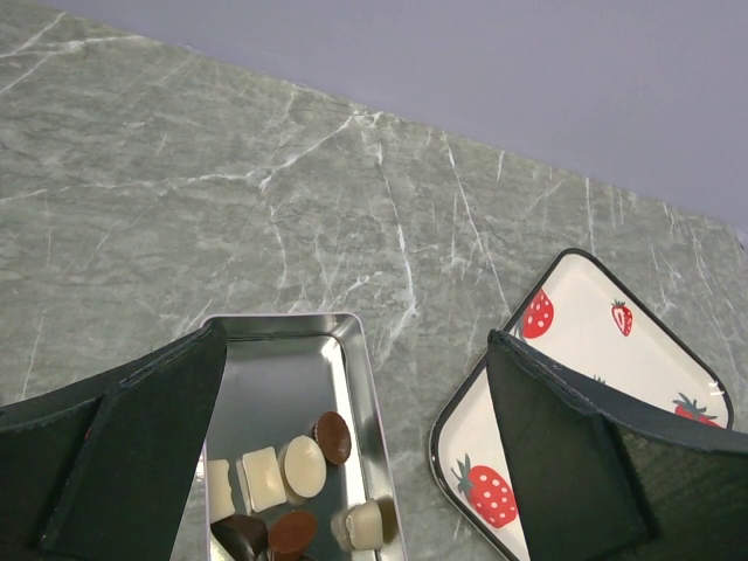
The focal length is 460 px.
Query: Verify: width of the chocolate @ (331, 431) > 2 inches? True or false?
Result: false
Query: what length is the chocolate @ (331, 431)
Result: ~3.5 centimeters
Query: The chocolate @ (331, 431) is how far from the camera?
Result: ~32.5 centimeters
